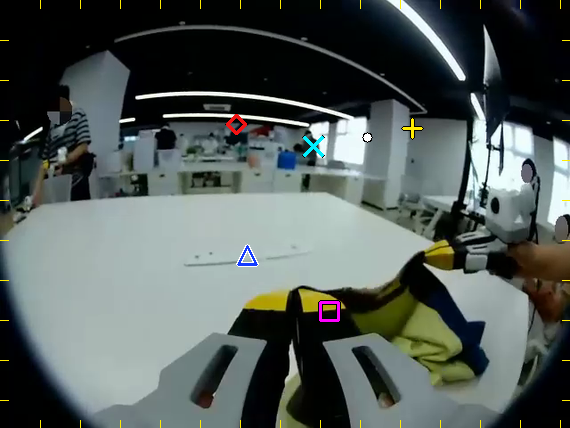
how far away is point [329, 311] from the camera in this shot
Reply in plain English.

The distance from the camera to point [329, 311] is 0.08 m.

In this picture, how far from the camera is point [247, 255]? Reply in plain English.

The range from the camera to point [247, 255] is 0.39 m.

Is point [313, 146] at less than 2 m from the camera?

No

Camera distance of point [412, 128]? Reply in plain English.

Measured from the camera, point [412, 128] is 3.60 m away.

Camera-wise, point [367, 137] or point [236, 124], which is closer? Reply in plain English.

Between point [367, 137] and point [236, 124], the one that comes first in depth is point [367, 137].

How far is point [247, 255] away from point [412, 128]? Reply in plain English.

The distance of point [247, 255] from point [412, 128] is about 4.89 m.

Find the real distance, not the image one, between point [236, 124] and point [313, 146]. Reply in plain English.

Point [236, 124] and point [313, 146] sit about 2.92 m from each other.

